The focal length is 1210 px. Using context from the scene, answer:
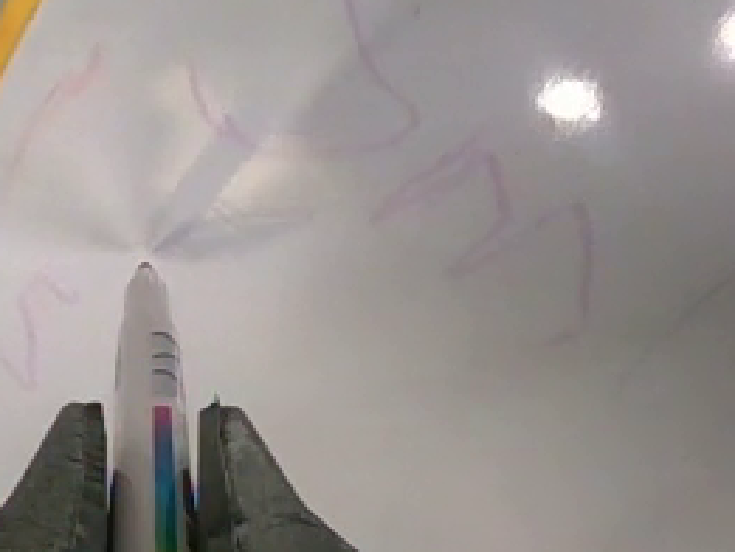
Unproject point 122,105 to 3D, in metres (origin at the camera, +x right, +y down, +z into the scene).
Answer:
(-0.045, -0.031, 0.215)

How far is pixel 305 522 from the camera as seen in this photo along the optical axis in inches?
4.09

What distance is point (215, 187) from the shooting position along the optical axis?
0.222 metres

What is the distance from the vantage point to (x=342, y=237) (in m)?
0.226

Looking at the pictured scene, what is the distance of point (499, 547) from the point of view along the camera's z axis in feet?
0.847

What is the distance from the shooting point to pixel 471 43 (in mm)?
208

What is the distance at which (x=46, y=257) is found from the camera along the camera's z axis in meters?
0.231

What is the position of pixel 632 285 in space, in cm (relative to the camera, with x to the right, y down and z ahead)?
(4.6, 0.2, 22.7)

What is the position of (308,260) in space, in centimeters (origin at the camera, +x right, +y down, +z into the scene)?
(-1.2, -0.3, 22.8)

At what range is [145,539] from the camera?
0.107 m

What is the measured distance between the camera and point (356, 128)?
8.49 inches

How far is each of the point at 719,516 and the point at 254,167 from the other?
4.52 inches

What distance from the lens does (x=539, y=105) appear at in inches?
8.36

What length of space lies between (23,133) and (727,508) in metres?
0.154

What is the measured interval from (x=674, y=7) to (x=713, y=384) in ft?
0.237
